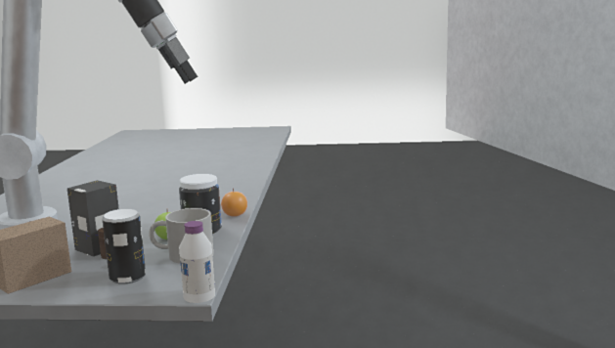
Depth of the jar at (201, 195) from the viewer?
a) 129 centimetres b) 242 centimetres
a
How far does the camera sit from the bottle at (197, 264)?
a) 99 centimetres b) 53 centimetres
a
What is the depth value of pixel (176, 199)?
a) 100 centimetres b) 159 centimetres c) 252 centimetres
b
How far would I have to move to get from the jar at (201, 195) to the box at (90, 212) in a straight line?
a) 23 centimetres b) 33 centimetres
a
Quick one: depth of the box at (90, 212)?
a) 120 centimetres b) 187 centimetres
a
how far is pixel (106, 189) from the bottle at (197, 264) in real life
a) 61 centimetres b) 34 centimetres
b
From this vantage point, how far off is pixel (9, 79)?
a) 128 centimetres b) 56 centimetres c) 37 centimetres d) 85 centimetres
a
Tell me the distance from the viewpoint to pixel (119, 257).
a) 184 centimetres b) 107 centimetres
b
